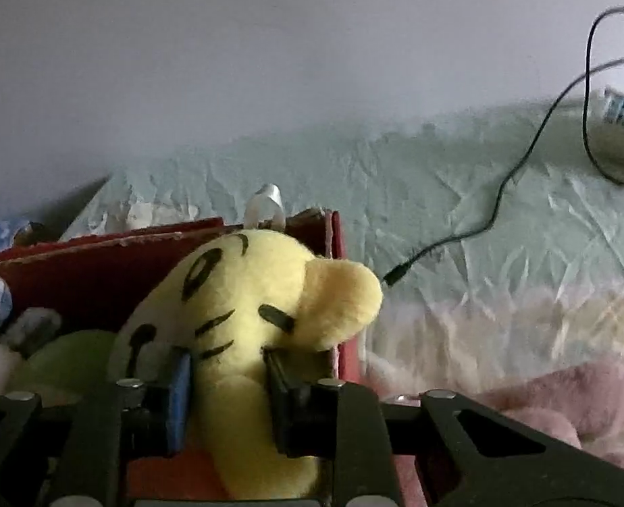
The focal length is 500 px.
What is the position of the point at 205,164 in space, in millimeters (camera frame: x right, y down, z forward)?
(-125, -106, 582)

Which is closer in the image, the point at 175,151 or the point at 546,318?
the point at 546,318

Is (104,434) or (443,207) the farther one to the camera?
(443,207)

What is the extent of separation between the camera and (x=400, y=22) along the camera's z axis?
19.39 inches

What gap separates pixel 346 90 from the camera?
54.5cm

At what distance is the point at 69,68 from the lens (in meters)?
0.544

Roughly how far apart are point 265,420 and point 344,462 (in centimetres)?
5.3

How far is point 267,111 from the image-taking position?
1.862 ft

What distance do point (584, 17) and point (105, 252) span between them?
0.539m

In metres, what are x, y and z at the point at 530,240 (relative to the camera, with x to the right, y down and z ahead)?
(0.173, -0.009, 0.369)

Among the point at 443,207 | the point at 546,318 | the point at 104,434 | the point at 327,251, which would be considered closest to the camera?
the point at 104,434

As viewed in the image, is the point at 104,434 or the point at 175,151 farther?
the point at 175,151

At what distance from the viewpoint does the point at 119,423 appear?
0.252ft

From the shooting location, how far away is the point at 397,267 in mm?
365

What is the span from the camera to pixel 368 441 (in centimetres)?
7.6

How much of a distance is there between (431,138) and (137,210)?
1.075 feet

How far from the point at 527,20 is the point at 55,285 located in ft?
1.704

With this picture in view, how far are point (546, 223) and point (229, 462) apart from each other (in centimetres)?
35.1

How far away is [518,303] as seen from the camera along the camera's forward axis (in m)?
0.323

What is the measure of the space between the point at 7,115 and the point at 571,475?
2.386 ft

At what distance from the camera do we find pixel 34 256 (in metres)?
0.238

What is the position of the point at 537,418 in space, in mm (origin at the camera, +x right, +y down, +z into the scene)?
(108, 77, 212)

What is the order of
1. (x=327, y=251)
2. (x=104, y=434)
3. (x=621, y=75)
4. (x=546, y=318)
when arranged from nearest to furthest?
(x=104, y=434) < (x=327, y=251) < (x=546, y=318) < (x=621, y=75)
